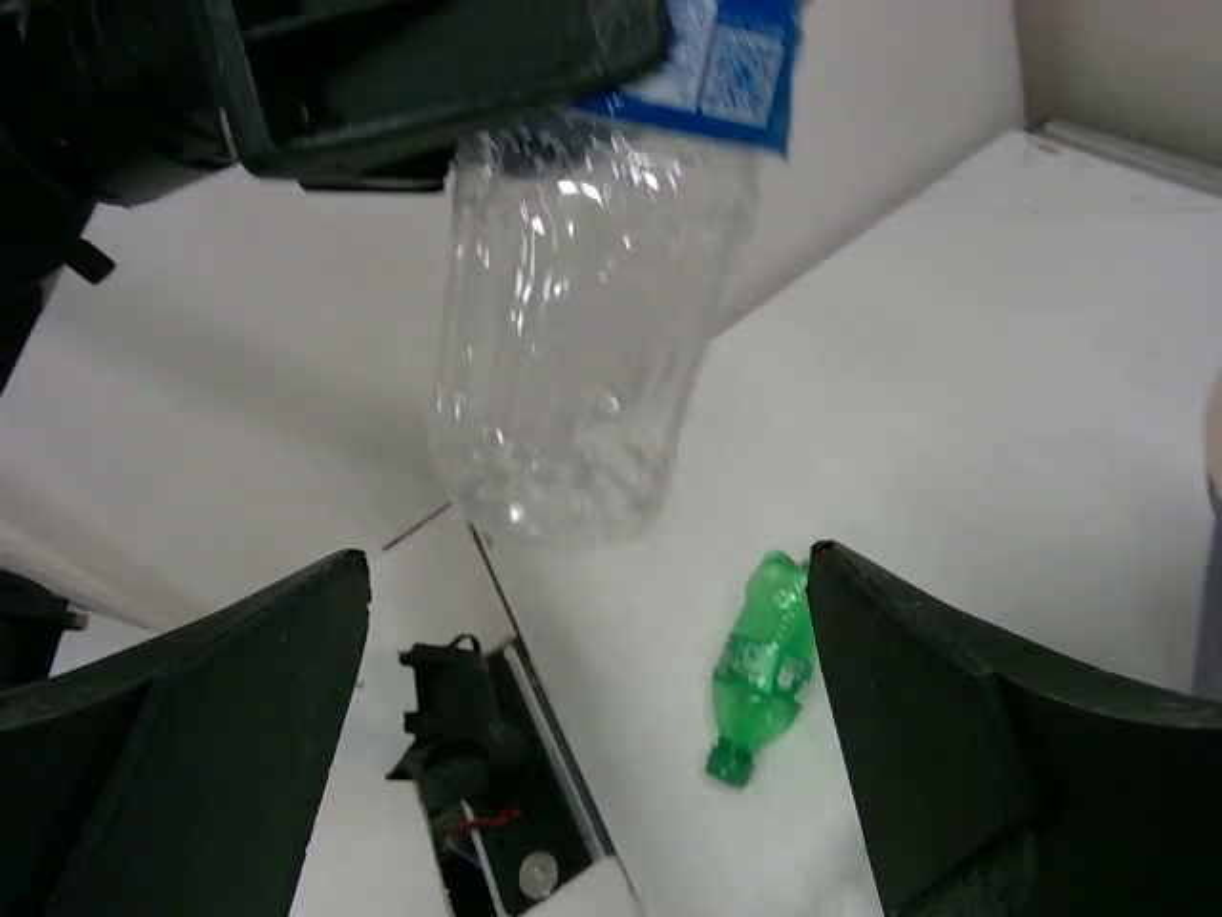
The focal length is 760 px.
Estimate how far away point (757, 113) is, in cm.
14.6
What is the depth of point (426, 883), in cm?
56.2
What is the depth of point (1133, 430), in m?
0.54
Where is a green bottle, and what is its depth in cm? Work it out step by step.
Position in the image: (766, 667)
Edges: (723, 779), (805, 563)
Span in the image = √((805 - 723)² + (779 - 563)²) = 231 px
Actual span ≈ 15.5 cm
Depth = focal length × actual span / span in the image = 760 × 15.5 / 231 = 51.0 cm
